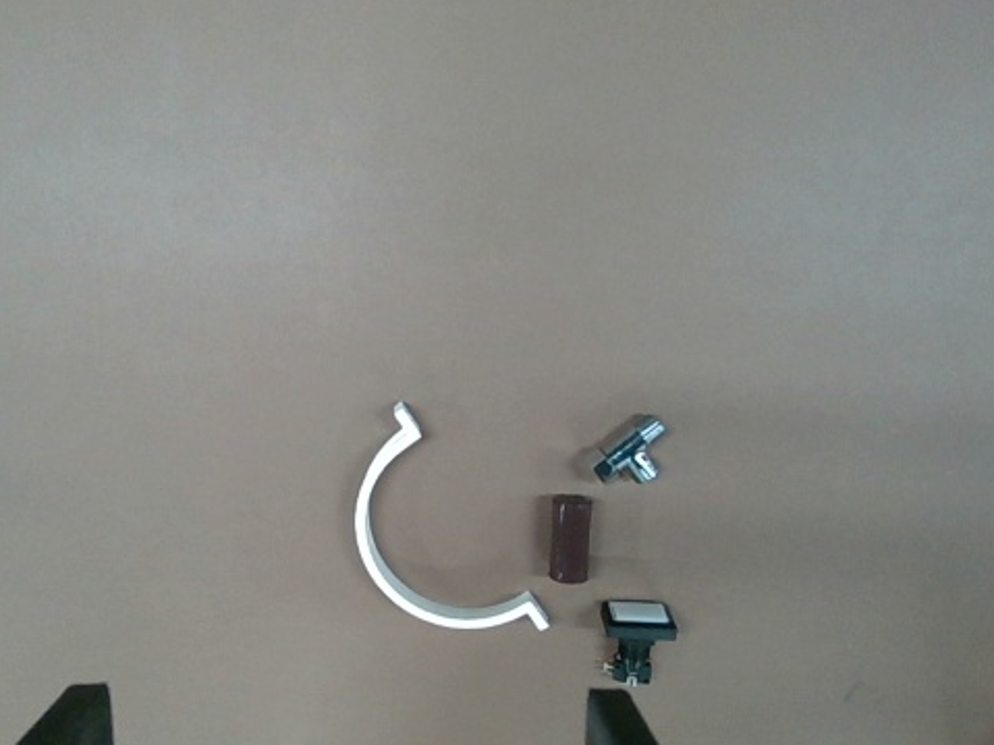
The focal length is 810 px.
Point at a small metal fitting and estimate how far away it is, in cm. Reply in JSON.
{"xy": [625, 457], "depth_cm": 57.8}
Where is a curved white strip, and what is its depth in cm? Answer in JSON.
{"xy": [523, 606], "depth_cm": 60.1}
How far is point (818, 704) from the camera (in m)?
0.618
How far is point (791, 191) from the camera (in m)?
0.553
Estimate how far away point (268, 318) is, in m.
0.597
